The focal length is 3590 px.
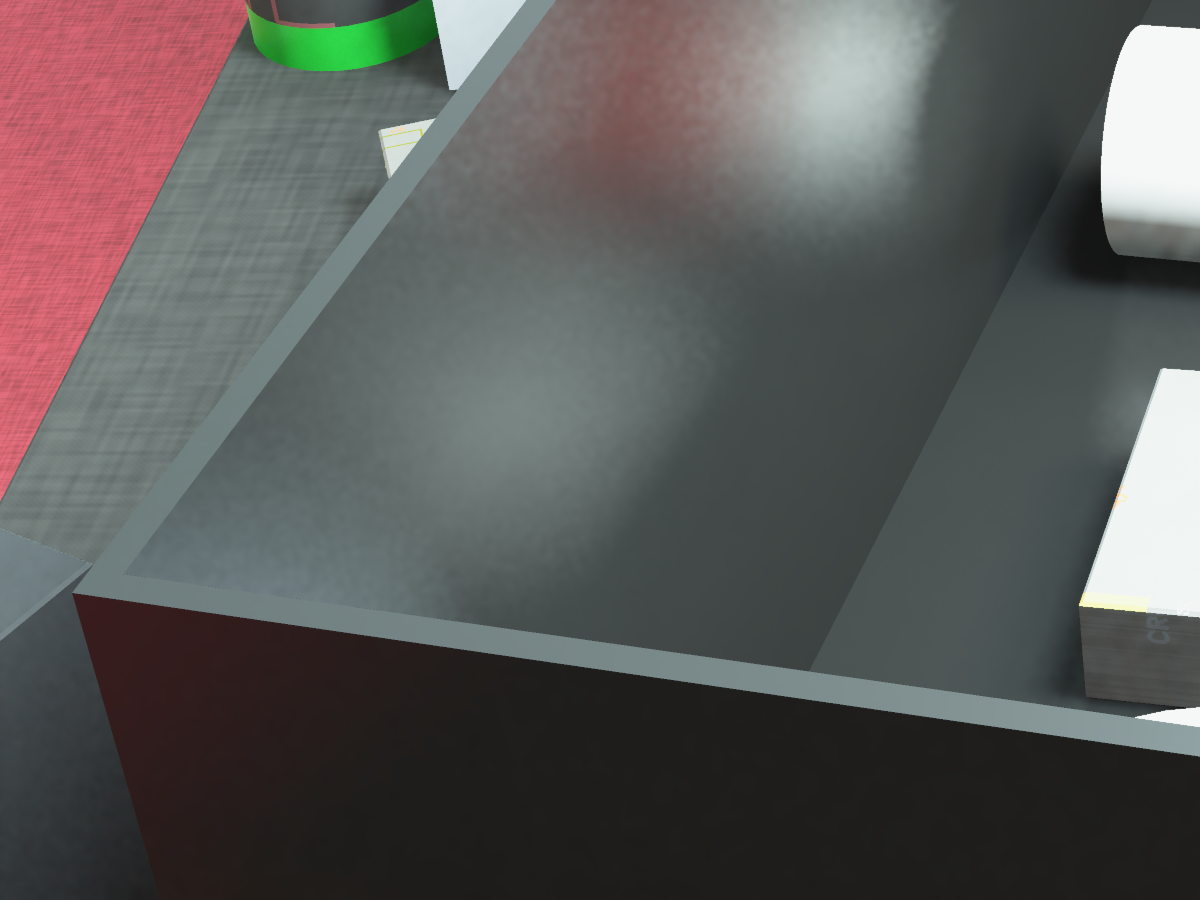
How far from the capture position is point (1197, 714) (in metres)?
0.737

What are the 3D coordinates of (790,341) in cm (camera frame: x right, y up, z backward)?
(4.2, 2.4, -79.0)

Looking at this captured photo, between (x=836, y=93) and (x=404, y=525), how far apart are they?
224mm

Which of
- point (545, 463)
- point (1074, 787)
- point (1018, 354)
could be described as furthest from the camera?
point (1018, 354)

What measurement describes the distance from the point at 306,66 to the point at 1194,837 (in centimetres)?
66.9

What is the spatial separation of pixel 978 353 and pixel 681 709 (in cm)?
44.1

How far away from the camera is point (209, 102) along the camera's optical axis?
1.089m

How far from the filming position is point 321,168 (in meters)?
1.048

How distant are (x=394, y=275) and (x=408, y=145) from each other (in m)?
0.402

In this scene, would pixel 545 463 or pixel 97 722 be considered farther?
pixel 97 722

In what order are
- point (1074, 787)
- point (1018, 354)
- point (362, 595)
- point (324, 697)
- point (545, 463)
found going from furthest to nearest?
point (1018, 354), point (545, 463), point (362, 595), point (324, 697), point (1074, 787)

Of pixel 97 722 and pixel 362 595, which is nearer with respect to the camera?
pixel 362 595

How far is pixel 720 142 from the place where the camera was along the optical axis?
73.6 centimetres

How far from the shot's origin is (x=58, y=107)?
2.652 metres

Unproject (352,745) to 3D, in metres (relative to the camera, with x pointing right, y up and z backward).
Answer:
(-0.036, -0.043, -0.522)

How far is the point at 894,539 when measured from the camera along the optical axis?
863 mm

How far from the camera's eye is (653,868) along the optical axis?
1.685 ft

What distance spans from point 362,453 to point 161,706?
0.078m

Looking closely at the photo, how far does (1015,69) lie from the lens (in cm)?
92.9

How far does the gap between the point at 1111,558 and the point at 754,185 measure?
12.2cm

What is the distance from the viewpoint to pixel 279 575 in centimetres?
57.3

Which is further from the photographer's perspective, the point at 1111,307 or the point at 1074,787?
the point at 1111,307

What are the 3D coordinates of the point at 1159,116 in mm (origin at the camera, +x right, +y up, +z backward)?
(141, 84, -903)
